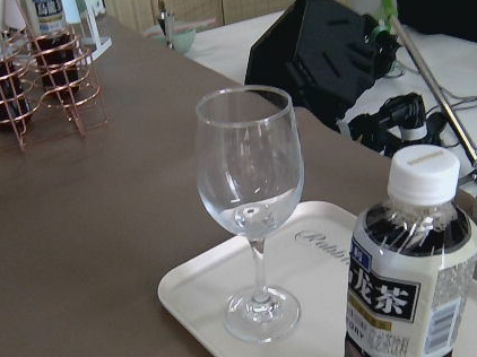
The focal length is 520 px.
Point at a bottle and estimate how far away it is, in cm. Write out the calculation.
Pixel: (415, 241)
Edge pixels: (347, 291), (464, 308)
Apparent size = sqrt((464 - 347)^2 + (308 - 291)^2) = 118 px
True size: about 6.1 cm
Depth = focal length * true size / apparent size = 520 * 6.1 / 118 = 26.9 cm
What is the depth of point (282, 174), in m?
0.337
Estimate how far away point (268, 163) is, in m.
0.328
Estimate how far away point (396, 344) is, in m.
0.288
